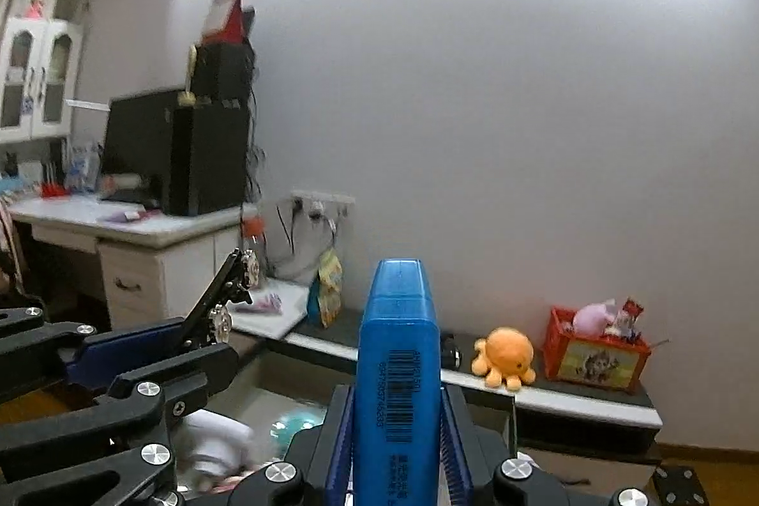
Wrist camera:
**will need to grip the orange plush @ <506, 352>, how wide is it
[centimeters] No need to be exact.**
17 centimeters

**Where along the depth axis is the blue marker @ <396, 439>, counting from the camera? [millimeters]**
101 millimeters

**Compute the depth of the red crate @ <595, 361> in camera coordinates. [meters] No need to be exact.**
1.07 meters

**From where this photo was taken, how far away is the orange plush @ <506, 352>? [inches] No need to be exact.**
41 inches

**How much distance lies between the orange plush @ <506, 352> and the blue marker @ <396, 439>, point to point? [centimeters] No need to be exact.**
100 centimeters

